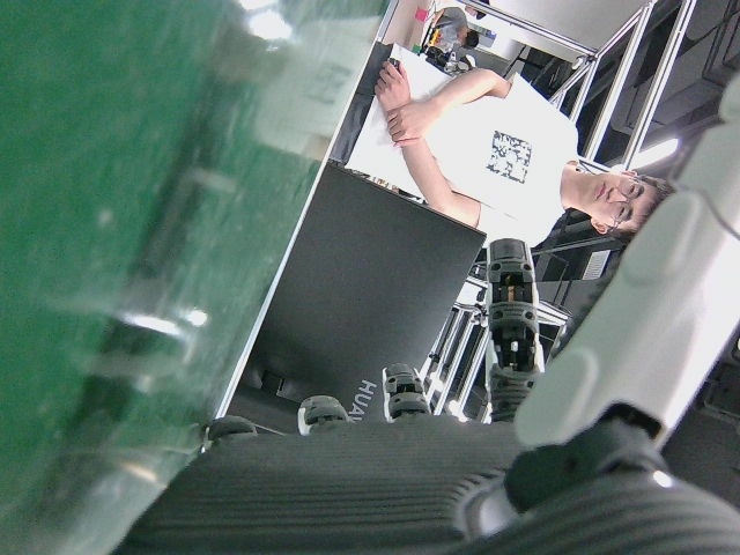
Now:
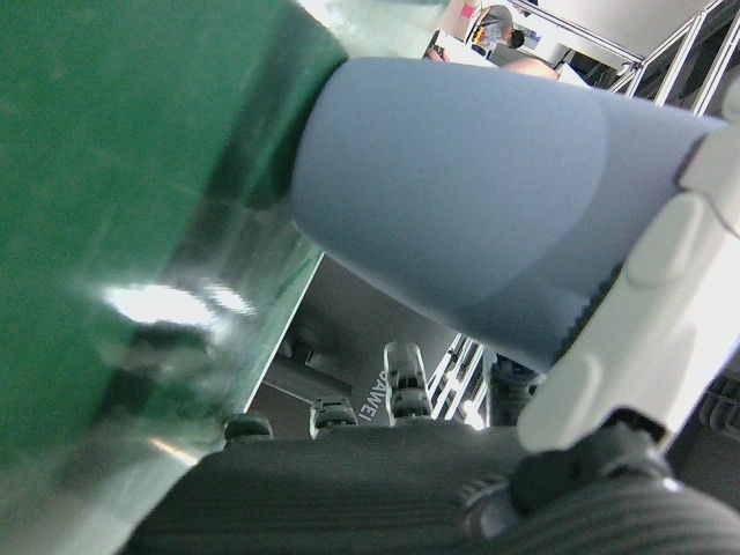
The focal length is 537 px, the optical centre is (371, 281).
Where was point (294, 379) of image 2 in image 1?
[265, 413]
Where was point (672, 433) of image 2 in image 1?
on the gripper
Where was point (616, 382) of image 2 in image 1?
moved
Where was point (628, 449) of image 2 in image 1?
on the gripper
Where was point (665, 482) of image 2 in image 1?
on the gripper
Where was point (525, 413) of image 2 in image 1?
on the gripper
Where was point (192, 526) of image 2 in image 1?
on the gripper
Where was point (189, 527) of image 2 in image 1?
on the gripper
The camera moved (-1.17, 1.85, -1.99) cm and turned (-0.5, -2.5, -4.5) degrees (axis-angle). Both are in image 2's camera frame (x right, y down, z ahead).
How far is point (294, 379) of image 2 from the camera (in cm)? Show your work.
Same point in image 1: (265, 413)
Lens distortion: small
Corrected for the turn = (265, 413) rotated by (0.5, 2.5, 4.5) degrees = (280, 399)
Shift in y = 399 - 379 = 20 px
Pixels from centre = 399 - 281 = 118 px
Depth = (focal length · move down - pixels from centre · move ahead) / shift = (537 · 1.85 - 118 · (-1.99)) / 20 = (993.45 - (-234.82)) / 20 = 1228.27 / 20 = 61.4 cm
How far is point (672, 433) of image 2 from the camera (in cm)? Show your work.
Same point in image 1: it moves with the camera, so can't triangulate
Depth ≈ 7.5 cm
